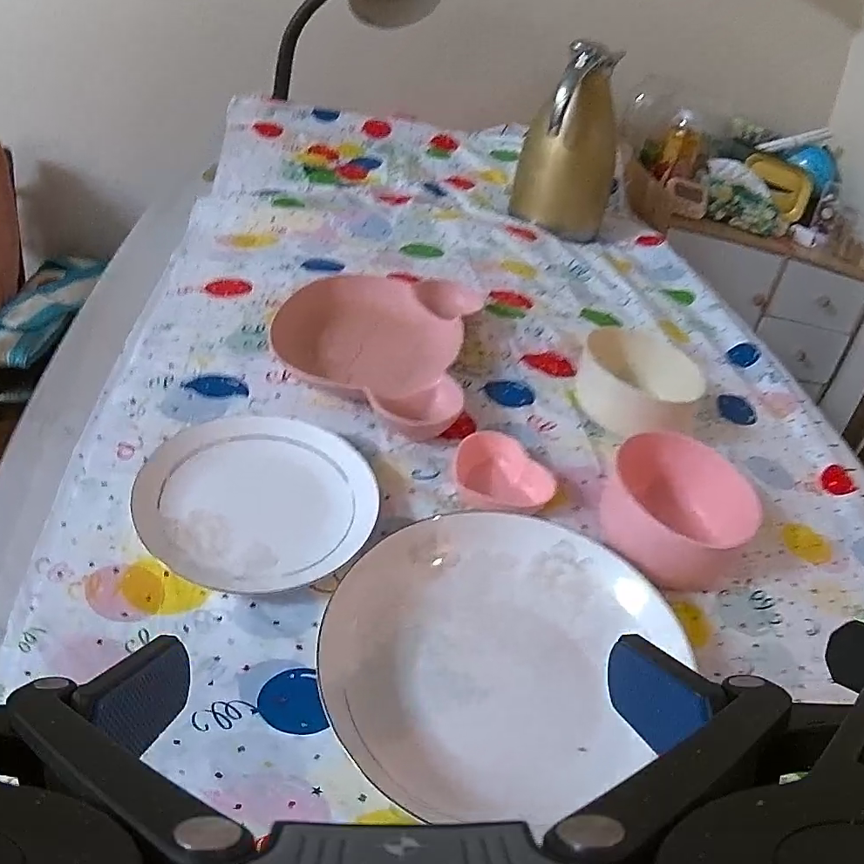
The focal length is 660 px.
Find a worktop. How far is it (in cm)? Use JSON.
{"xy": [58, 392], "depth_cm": 47.4}
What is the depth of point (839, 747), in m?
0.066
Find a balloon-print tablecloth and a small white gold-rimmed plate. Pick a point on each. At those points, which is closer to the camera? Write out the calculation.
Balloon-print tablecloth: at (581, 269), depth ≈ 77.6 cm
Small white gold-rimmed plate: at (255, 501), depth ≈ 41.4 cm
Comparison: 41.4 < 77.6
Closer: small white gold-rimmed plate
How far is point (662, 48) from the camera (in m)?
1.046
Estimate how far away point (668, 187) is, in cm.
99.1
